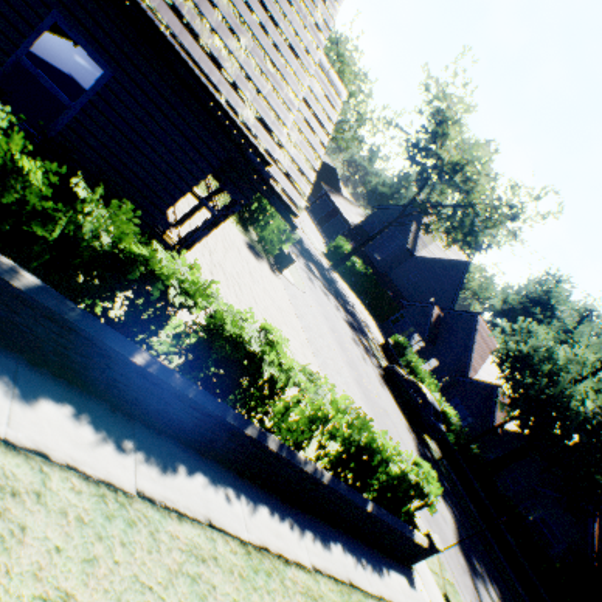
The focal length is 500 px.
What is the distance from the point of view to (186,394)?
6781mm

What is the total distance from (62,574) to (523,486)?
38.4m

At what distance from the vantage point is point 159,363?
647 centimetres

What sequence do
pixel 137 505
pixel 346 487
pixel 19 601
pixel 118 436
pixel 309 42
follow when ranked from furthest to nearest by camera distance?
pixel 346 487
pixel 309 42
pixel 118 436
pixel 137 505
pixel 19 601

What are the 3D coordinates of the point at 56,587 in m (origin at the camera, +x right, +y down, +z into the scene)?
(-2.15, 2.51, 4.09)

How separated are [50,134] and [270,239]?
16.9m

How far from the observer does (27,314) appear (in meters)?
5.27

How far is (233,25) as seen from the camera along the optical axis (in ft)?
24.9

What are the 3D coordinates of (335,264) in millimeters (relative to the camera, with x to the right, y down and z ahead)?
(2975, -3384, 47130)

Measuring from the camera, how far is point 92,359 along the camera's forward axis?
5937mm

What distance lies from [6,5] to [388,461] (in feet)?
33.4

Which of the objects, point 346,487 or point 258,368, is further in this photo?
point 346,487

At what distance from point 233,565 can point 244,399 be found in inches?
118

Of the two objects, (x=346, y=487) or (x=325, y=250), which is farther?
(x=325, y=250)

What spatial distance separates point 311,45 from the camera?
9232 millimetres

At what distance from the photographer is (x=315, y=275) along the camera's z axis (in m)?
33.0

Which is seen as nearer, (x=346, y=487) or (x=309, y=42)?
(x=309, y=42)

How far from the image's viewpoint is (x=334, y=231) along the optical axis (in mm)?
64110

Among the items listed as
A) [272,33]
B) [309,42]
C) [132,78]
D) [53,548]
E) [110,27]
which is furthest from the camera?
[309,42]

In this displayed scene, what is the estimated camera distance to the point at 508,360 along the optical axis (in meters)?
32.1

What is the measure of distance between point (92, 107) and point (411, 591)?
39.3 ft

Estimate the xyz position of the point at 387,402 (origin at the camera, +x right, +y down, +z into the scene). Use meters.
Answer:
(4.17, 5.13, 25.63)

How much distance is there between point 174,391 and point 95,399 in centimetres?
107
